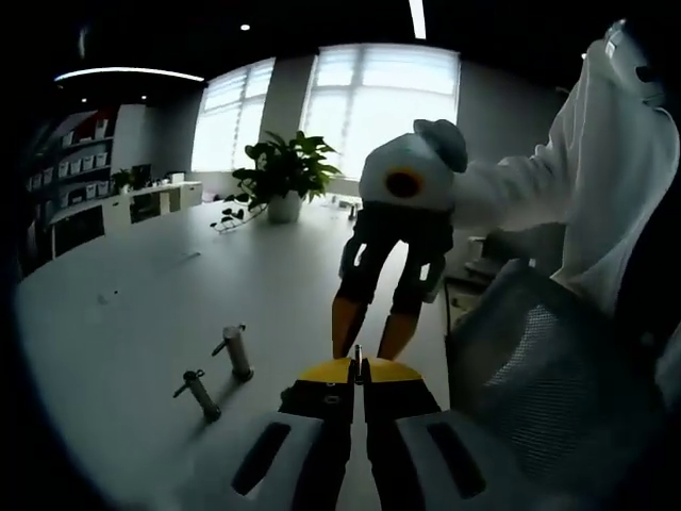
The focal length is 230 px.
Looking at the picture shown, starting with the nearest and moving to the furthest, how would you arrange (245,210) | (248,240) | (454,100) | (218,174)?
(248,240)
(245,210)
(454,100)
(218,174)

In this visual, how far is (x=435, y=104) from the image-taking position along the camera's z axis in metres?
1.90

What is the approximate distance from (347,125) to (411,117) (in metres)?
0.72

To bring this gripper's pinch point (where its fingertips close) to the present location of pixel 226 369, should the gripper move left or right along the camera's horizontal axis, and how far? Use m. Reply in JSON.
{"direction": "left", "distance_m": 0.153}

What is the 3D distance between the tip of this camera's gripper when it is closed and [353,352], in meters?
0.17

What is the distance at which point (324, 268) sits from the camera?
1.659 ft

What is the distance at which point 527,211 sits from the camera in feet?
0.76

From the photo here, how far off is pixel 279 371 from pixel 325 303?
160mm

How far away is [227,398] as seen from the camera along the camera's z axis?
0.573 ft

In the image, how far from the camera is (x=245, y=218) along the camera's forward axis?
816 mm

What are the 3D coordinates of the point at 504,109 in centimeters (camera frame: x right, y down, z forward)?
(161.1, -162.4, 161.5)

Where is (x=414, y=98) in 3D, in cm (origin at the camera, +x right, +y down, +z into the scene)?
(64.6, -176.0, 193.9)

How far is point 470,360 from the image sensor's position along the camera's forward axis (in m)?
0.26

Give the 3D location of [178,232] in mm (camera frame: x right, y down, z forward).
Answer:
(-595, -93, 585)

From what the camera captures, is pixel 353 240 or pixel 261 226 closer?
pixel 353 240

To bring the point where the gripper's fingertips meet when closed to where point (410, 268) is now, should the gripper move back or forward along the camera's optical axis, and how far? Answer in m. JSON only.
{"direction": "forward", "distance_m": 0.056}

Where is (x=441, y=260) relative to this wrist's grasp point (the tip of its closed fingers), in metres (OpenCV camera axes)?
(0.065, -0.058, 0.054)

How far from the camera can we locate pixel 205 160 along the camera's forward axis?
9.770 feet

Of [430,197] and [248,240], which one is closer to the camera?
[430,197]

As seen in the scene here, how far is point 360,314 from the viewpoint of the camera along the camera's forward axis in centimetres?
16.4

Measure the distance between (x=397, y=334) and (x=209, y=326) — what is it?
0.883 ft

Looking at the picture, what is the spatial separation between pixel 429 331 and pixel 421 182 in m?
0.27

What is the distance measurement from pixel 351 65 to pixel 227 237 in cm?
265.8

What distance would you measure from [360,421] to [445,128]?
273mm

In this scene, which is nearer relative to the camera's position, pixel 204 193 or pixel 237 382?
pixel 237 382

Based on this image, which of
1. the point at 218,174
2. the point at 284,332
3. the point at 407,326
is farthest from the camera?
the point at 218,174

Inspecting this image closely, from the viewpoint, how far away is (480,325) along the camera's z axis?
0.28 meters
